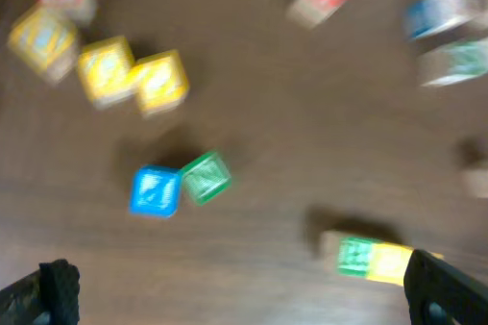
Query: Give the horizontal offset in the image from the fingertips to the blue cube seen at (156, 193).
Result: Seen from the wrist camera, the blue cube seen at (156, 193) is offset from the fingertips by 2 inches to the left.
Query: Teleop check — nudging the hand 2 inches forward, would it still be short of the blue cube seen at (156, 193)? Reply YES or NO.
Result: YES
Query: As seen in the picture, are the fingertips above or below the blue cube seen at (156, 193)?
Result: In the picture, the fingertips are below the blue cube seen at (156, 193).
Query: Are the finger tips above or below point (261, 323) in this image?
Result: The finger tips appear above point (261, 323) in the image.
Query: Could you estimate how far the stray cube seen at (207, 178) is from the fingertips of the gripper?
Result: The straight-line distance between the gripper tips and the stray cube seen at (207, 178) is 5 inches.
